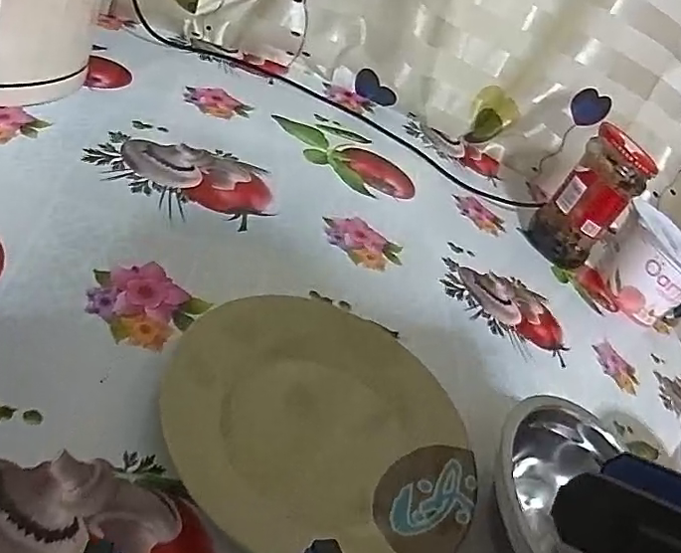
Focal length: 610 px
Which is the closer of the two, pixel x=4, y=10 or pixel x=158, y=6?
Out of pixel x=4, y=10 and pixel x=158, y=6, closest to the camera is pixel x=4, y=10.
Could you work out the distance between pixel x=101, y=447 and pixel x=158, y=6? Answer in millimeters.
The actual distance between pixel x=101, y=447 and pixel x=158, y=6 is close to 448 mm.
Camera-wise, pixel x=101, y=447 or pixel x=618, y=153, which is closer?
Of pixel x=618, y=153 and pixel x=101, y=447, the one nearer the lens is pixel x=101, y=447.
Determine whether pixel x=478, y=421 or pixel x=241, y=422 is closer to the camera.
When pixel x=478, y=421 and pixel x=241, y=422 are compared by distance to the camera, the closer is pixel x=241, y=422.
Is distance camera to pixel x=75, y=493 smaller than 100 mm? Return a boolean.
false
